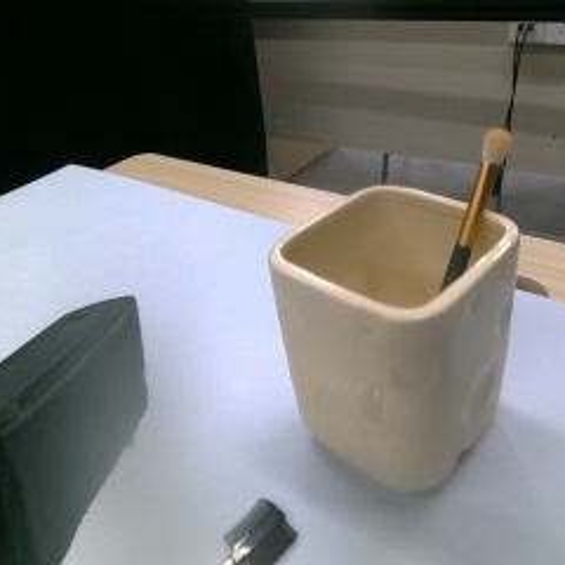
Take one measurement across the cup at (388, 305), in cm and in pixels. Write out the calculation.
True size ≈ 13.3 cm
Endpoints: (371, 476), (401, 190)
Size in the image = √((401 - 371)² + (476 - 190)²) = 288 px
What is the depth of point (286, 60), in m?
1.64
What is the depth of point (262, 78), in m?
1.72
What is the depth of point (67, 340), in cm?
7.0
